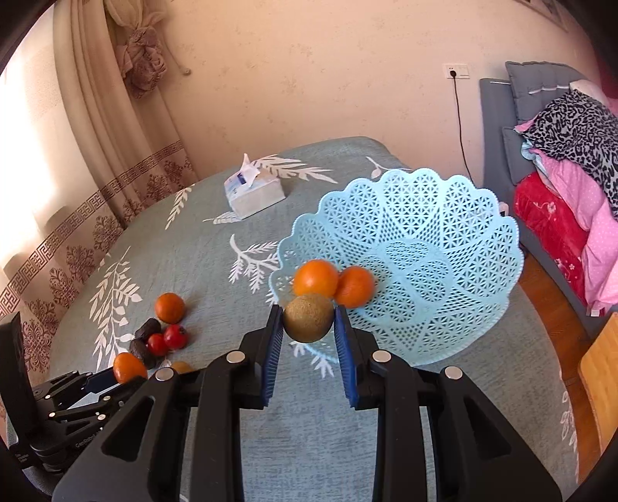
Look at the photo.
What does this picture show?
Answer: A black robotic gripper holds a round brown fruit near a light blue lattice basket, with more produce and a tissue box on a cloth-covered table.
How far back from the kiwi at pixel (x=309, y=317) is the spot at pixel (x=280, y=287) along the optical axis? Tell me briefly.
Answer: Close to 9.3 cm.
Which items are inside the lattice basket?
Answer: Two orange fruits are in the basket.
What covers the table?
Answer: A grey-green cloth with white leaf patterns
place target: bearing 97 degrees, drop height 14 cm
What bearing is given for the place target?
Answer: The bearing given is 97 degrees.
